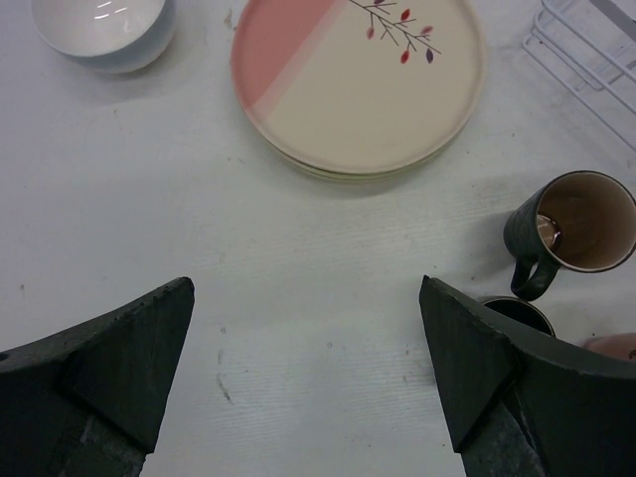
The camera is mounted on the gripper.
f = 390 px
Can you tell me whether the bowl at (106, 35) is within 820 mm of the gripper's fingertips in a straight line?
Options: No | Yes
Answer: Yes
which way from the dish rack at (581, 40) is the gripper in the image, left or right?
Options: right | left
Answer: left
